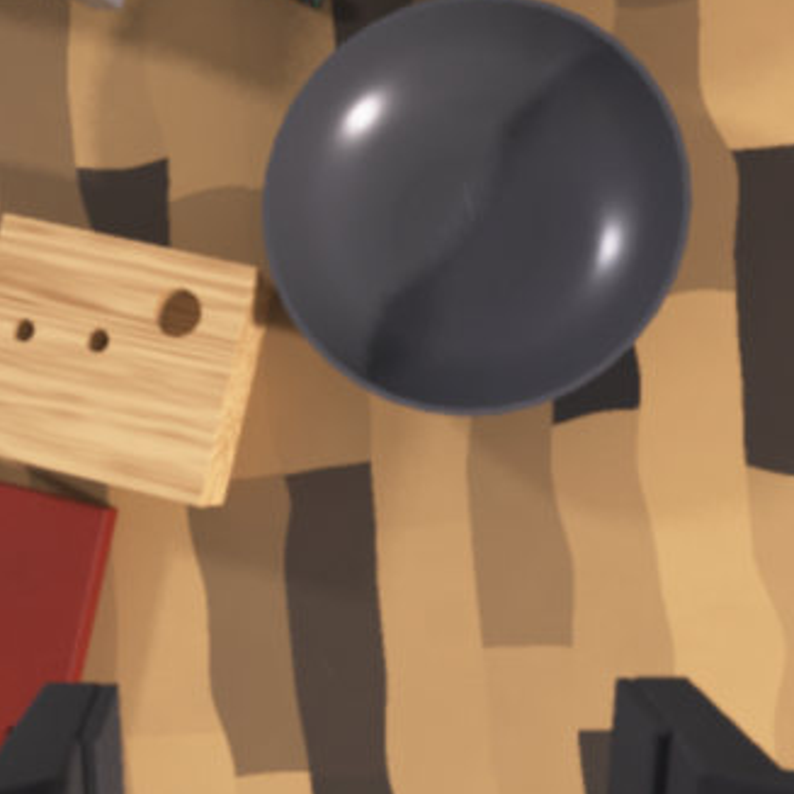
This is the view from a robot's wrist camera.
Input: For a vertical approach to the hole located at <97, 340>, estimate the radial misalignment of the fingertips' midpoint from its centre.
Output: 169 mm
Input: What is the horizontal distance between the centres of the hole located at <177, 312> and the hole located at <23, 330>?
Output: 70 mm
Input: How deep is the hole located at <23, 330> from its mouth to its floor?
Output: 17 mm
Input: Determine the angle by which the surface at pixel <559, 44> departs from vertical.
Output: 28°
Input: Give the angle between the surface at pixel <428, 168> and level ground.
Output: 2°
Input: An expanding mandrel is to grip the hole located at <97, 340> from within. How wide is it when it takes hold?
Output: 11 mm
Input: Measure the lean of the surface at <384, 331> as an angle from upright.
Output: 57°
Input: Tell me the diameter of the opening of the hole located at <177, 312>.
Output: 21 mm
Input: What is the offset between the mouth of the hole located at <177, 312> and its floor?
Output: 17 mm
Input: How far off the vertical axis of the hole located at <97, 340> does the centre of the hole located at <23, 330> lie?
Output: 34 mm
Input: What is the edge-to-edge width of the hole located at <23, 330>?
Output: 10 mm
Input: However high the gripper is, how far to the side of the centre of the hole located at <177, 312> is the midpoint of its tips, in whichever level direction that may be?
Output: 149 mm
